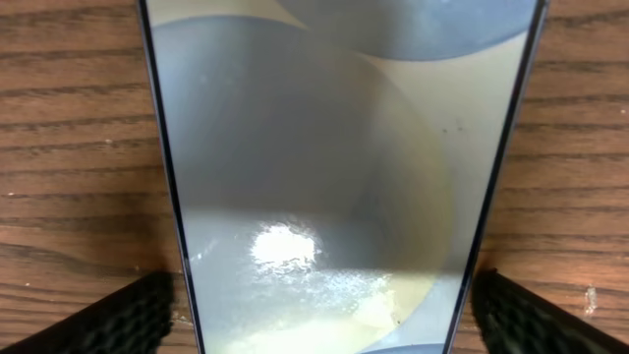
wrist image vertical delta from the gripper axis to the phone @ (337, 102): up 56 mm
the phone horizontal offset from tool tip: right 6 mm
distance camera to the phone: 71 mm
